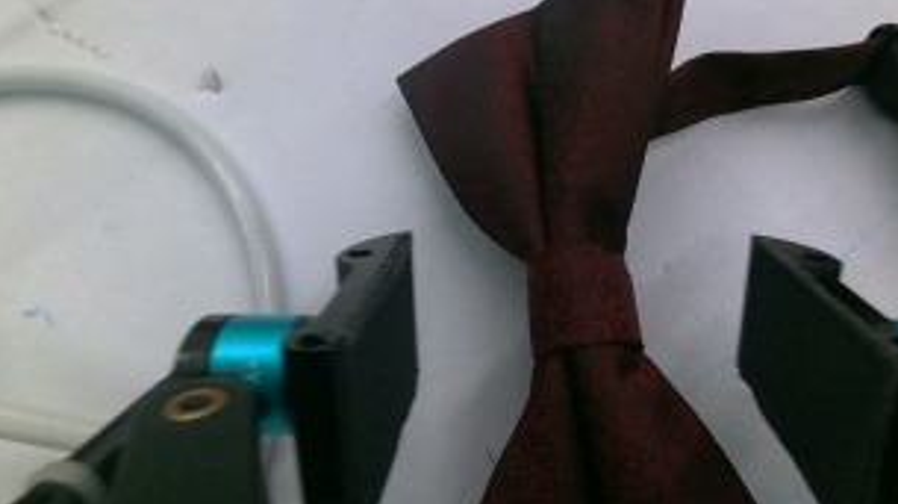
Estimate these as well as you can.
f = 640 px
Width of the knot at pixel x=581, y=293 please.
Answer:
approx. 14 mm
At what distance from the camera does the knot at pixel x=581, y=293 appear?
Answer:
approx. 83 mm
